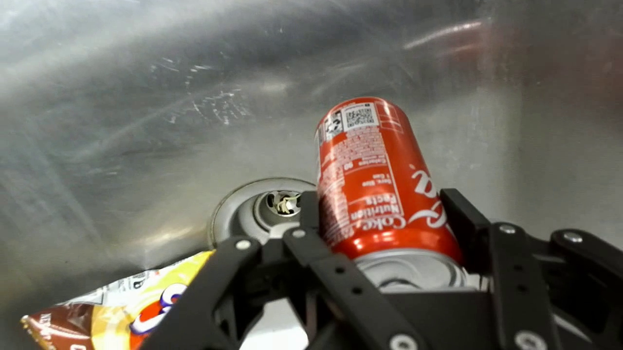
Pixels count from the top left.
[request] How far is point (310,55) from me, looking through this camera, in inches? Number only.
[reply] 7.9
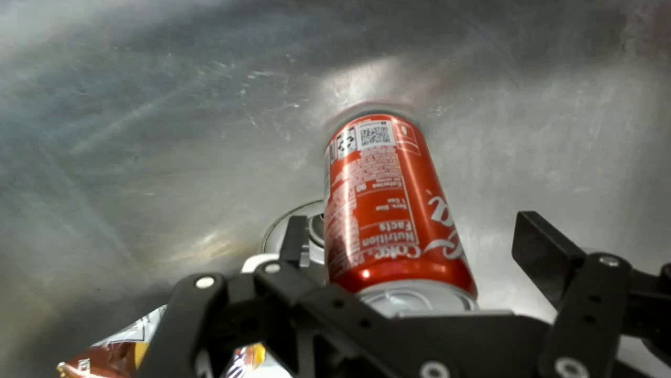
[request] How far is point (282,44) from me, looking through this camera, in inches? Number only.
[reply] 6.3
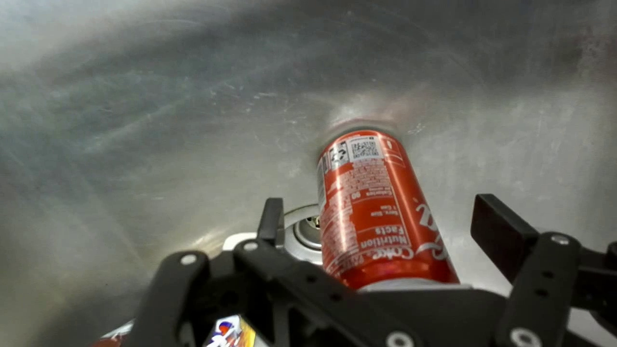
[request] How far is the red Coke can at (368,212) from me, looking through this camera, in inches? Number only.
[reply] 5.8
